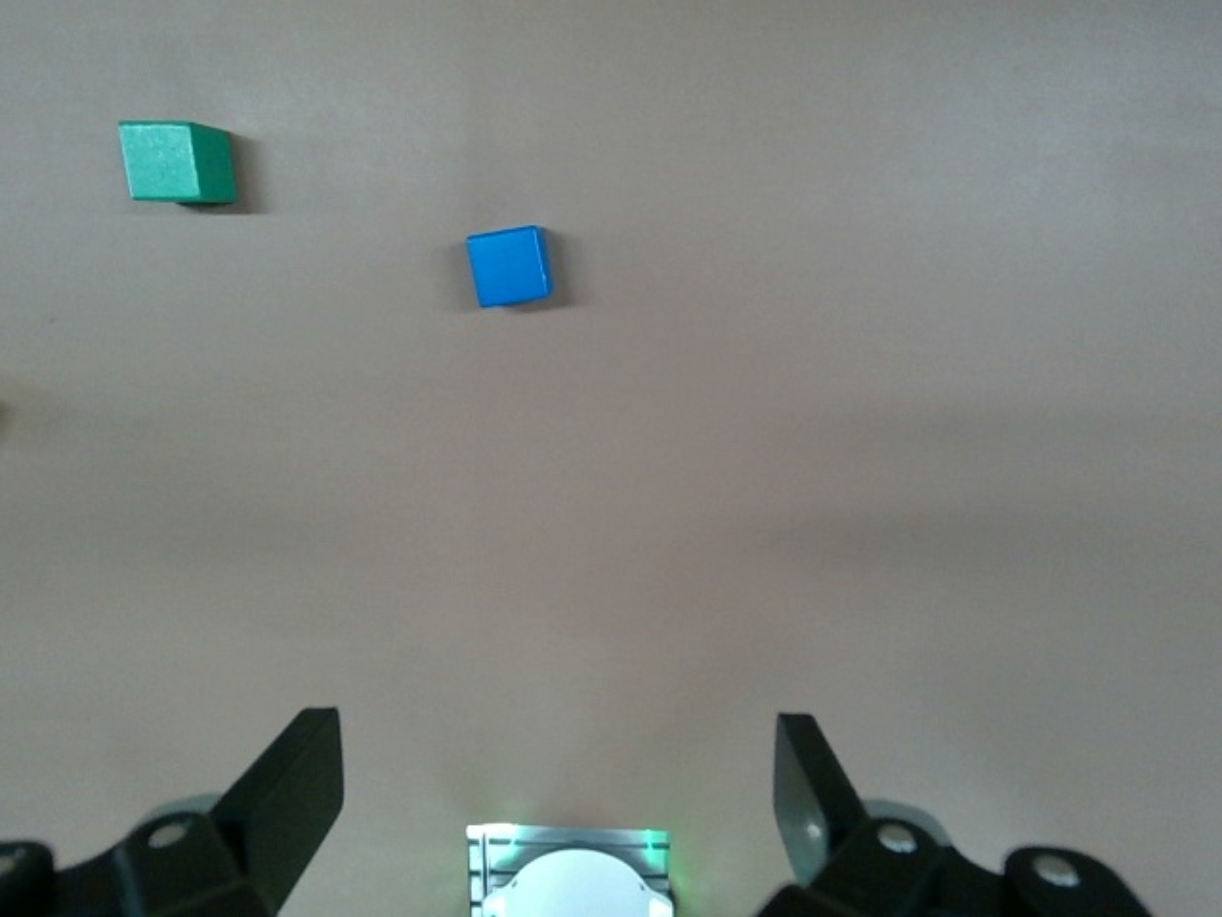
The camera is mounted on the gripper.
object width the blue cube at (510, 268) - 0.053 metres
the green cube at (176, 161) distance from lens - 0.493 metres
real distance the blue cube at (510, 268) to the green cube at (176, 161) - 0.233 metres
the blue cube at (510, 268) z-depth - 0.518 metres
